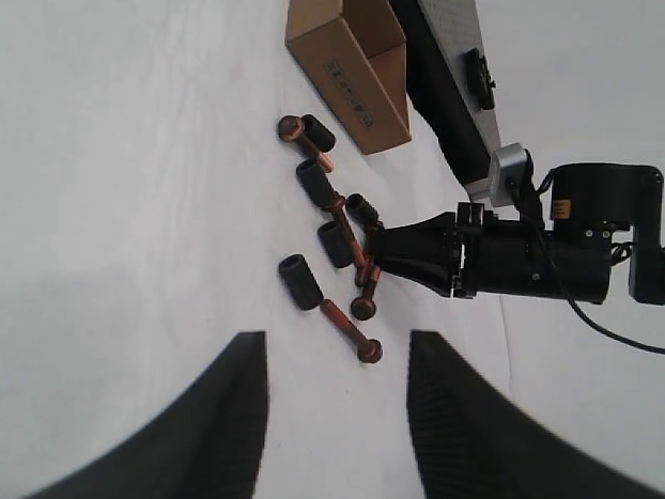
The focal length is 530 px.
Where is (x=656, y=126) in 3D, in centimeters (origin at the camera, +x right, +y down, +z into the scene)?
(57.2, -21.7, 93.2)

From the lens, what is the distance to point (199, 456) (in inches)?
2.80

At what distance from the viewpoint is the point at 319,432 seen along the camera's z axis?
33.0 cm

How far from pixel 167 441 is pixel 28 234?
148 millimetres

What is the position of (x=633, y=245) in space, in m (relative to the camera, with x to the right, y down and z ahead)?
(0.217, -0.003, 0.385)

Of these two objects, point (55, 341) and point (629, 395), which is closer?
point (55, 341)

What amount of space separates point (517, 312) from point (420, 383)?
885mm

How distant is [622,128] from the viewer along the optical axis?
0.964 m

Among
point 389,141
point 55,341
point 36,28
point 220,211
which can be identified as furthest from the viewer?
point 389,141

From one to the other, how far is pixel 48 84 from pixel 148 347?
115 millimetres

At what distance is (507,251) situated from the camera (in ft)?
1.256

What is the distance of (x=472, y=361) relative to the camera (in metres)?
0.683

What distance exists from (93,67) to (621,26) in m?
1.126

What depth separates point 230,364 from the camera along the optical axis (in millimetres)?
99

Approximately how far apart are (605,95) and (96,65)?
1017mm

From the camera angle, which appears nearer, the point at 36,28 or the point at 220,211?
the point at 36,28

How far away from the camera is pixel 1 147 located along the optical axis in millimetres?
189

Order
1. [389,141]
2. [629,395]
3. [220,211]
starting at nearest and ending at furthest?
[220,211] → [389,141] → [629,395]

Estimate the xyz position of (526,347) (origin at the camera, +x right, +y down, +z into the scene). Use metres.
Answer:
(0.326, 0.165, 0.901)

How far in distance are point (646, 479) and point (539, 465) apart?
2.764 feet

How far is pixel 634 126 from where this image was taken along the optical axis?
954 millimetres

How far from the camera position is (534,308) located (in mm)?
919

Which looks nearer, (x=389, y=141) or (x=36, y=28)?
(x=36, y=28)
